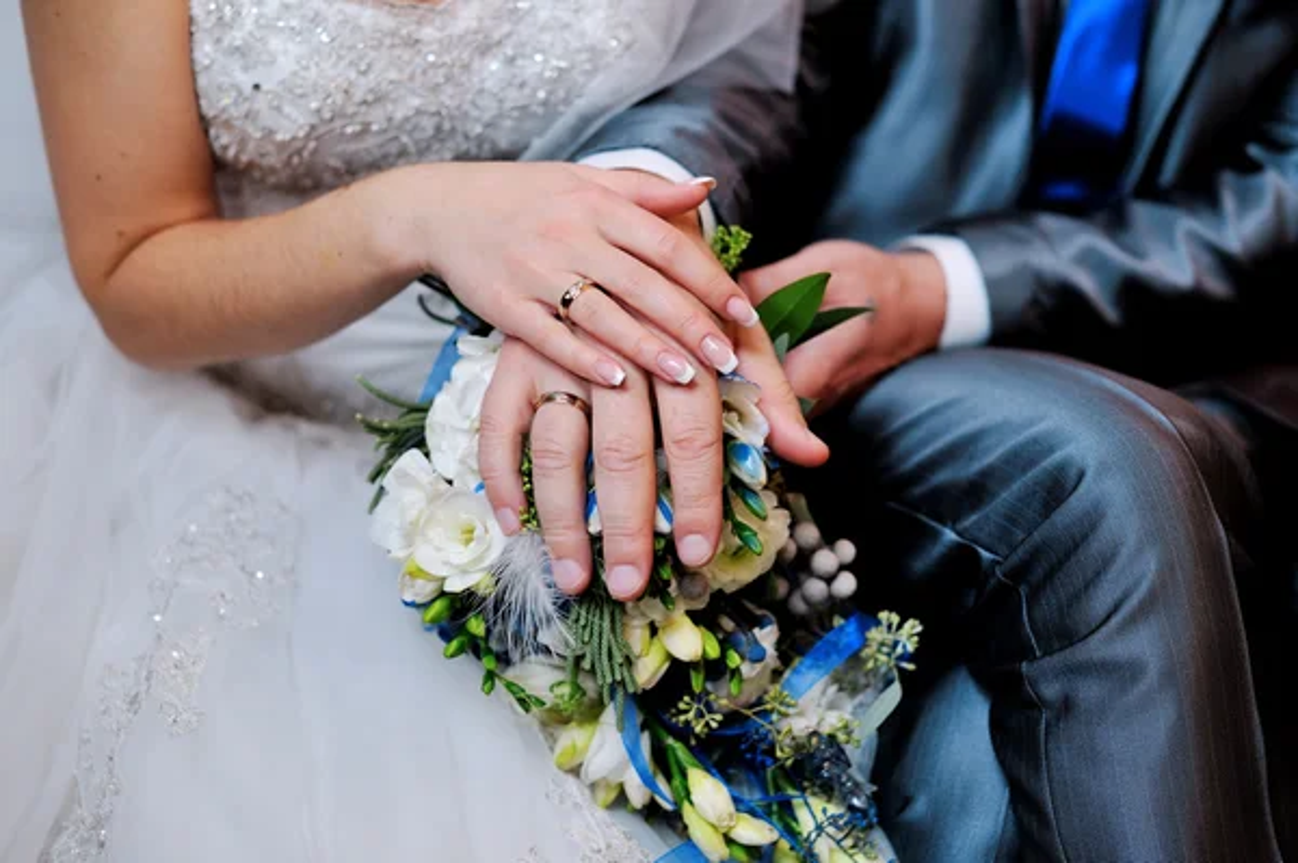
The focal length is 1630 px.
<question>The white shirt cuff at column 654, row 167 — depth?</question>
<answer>85.8 centimetres</answer>
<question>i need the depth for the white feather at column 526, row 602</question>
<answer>71.2 centimetres</answer>
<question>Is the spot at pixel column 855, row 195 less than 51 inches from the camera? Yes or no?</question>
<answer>Yes</answer>
